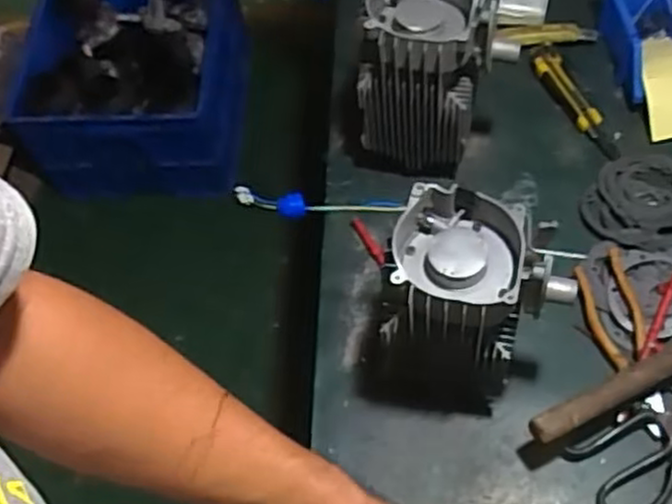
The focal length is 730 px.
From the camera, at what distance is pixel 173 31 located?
6.275 ft

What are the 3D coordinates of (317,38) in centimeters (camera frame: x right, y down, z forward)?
(-3.4, -48.8, 177.9)

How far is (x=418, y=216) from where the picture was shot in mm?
655

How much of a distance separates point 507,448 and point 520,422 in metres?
0.031

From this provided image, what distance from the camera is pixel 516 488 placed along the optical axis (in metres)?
0.683

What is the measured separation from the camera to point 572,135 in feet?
2.982

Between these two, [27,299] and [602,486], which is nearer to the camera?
[27,299]

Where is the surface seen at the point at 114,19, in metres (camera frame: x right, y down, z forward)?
(-0.518, -0.546, 1.912)

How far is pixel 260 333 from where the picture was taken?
167.4 centimetres

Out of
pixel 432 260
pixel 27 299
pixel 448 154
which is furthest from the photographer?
pixel 448 154

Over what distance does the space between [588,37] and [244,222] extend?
945 millimetres

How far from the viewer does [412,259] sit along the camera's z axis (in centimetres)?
64.2

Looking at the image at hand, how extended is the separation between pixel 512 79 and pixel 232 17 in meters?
1.065

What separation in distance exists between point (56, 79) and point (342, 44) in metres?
0.838

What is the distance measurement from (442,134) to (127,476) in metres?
0.546

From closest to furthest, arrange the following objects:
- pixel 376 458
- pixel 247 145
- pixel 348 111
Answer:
pixel 376 458, pixel 348 111, pixel 247 145

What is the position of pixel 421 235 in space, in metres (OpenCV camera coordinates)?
(0.078, -0.014, 0.649)

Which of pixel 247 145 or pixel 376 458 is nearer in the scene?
pixel 376 458

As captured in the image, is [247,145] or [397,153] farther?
[247,145]

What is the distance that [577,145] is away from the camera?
2.959ft

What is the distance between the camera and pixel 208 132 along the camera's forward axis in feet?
5.387

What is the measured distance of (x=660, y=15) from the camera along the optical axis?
39.11 inches

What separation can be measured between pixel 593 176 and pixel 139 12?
1.404 metres
